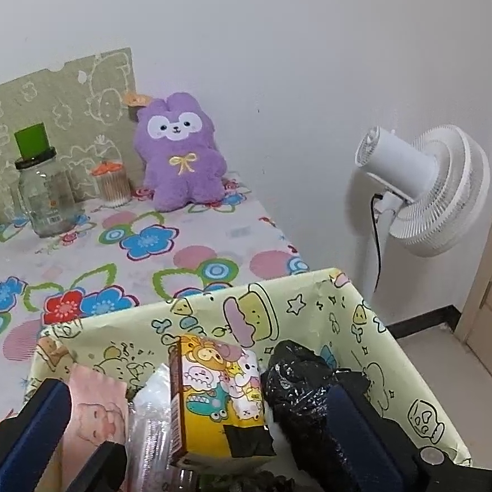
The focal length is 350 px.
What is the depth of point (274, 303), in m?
0.210
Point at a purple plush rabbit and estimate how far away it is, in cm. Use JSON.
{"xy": [182, 160], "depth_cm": 51.8}
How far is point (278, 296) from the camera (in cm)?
20.9
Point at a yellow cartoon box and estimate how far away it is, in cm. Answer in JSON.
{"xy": [218, 398], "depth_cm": 16.9}
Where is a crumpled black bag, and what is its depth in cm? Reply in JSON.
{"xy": [299, 387], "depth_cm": 18.1}
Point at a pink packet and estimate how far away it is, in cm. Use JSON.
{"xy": [98, 421], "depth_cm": 17.3}
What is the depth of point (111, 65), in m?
0.518
